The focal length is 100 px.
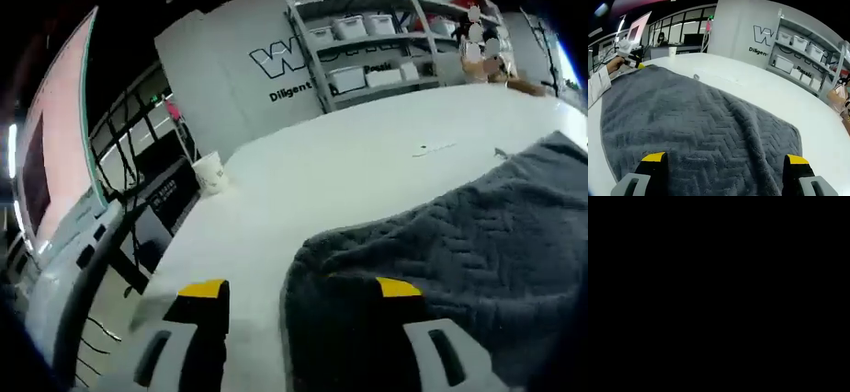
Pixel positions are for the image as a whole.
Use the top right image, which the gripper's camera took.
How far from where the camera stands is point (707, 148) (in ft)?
0.438

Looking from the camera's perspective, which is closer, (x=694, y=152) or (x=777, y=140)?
(x=694, y=152)

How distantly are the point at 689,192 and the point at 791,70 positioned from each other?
2.318 m

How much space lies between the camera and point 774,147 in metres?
0.145

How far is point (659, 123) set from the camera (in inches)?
6.18

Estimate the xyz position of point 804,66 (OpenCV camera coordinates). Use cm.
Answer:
(204.7, -85.3, 173.5)

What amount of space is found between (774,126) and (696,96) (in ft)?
0.645

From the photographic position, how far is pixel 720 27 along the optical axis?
230.6 centimetres

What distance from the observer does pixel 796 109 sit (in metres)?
0.309

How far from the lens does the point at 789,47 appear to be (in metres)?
1.400

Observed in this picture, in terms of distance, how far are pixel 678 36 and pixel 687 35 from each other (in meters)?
0.924

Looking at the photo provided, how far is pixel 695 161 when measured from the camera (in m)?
0.113

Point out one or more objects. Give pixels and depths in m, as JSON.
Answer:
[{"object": "dark grey towel", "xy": [698, 129], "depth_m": 0.163}, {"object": "white table", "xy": [765, 93], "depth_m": 0.363}]

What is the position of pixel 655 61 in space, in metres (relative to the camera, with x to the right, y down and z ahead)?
(-0.451, -0.278, 0.597)

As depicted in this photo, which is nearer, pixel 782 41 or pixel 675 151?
pixel 675 151

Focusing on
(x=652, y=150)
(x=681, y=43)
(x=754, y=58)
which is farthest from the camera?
(x=681, y=43)

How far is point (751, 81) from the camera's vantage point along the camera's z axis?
1.492 feet

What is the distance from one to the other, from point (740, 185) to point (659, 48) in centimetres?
287.2
